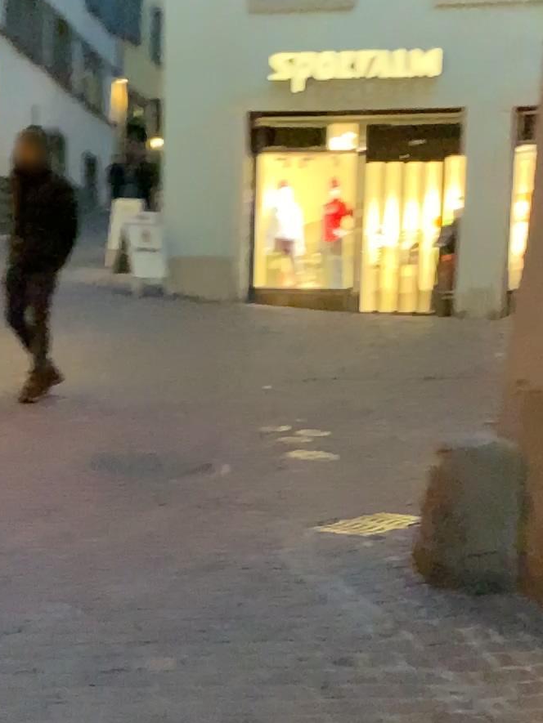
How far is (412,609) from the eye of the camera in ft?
13.7

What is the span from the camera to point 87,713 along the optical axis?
10.3ft

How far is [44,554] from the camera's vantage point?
4.48 metres

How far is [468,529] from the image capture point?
4.56 meters
